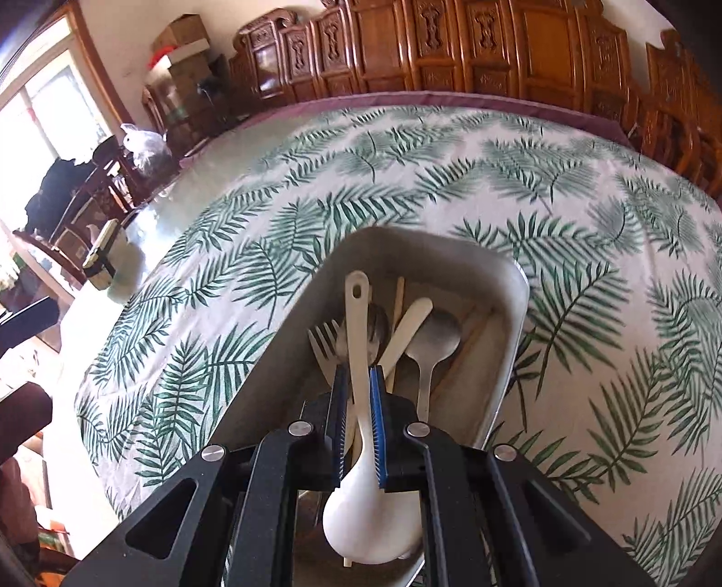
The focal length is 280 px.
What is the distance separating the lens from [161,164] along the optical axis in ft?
4.10

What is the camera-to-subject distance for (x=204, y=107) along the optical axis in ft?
3.98

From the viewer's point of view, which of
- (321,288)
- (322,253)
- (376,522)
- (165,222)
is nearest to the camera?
(376,522)

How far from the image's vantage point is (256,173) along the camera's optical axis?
437mm

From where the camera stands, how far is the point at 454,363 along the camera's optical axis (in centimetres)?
17.0

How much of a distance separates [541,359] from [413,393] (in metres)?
0.09

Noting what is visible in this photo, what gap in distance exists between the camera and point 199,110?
122.2 centimetres

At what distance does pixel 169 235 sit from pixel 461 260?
1.539 ft

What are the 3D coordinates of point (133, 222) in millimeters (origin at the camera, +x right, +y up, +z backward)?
(-614, 202, -557)

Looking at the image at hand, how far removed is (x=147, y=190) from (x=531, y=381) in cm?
181.5

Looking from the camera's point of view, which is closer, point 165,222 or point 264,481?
point 264,481

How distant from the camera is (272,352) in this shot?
0.496 ft

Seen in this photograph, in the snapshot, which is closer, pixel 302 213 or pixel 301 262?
pixel 301 262

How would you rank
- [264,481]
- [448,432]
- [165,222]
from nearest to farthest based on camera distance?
[264,481] → [448,432] → [165,222]

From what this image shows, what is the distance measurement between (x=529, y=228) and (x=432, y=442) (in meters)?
0.23

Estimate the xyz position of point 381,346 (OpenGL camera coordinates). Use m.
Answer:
(0.013, -0.034, -0.179)

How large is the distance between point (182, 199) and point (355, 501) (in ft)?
2.06

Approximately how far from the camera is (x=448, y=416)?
152 mm

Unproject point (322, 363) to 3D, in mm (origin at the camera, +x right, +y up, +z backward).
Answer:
(-25, -46, -179)

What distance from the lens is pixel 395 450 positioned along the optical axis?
0.242 feet

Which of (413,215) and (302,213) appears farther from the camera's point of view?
(302,213)

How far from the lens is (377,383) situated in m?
0.11

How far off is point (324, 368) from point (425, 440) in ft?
0.38
